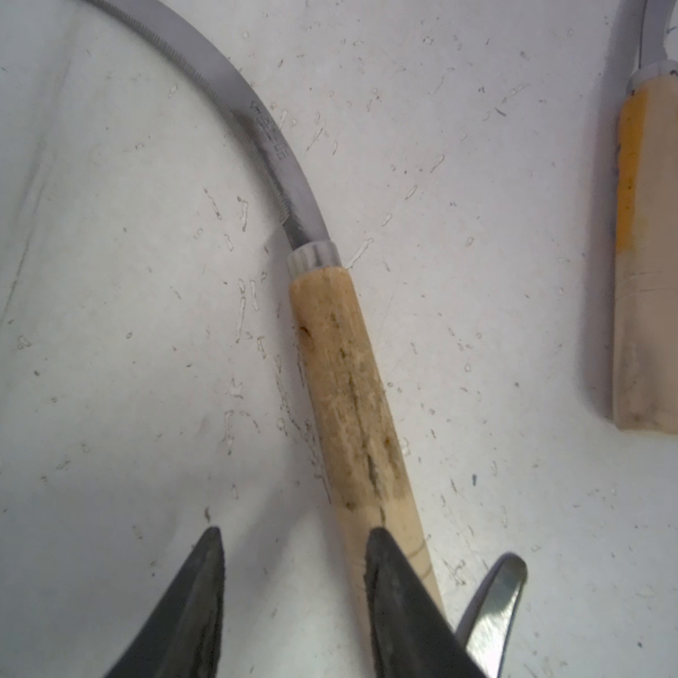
**Question:** Sideways distance, fingertips to the handle at (660, 340)? Give it in centimeters. Digits only. Use signs: + is left.
**Answer:** -11.6

**Question:** Compute the distance along the gripper's forward axis from the finger tips to the handle at (660, 340). Give it in centimeters. Digits only.
**Answer:** 4.8

**Question:** Teleop check: in the wrist view, should I jog up or down to line up with the handle at (660, 340), and how far? Give it in centimeters. Digits only. Positive means down.
**Answer:** -3.0

